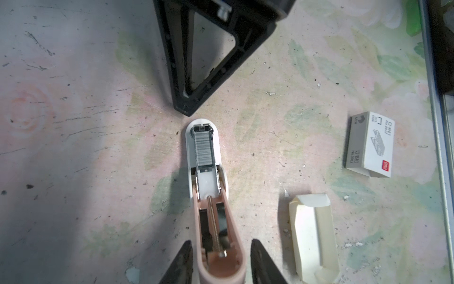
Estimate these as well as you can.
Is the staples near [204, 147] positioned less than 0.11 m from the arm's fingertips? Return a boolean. true
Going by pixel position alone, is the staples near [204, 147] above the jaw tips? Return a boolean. true
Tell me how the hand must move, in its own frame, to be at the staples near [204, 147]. 0.012 m left; 0.036 m up; 0.054 m forward
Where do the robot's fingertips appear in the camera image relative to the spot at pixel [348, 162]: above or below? below
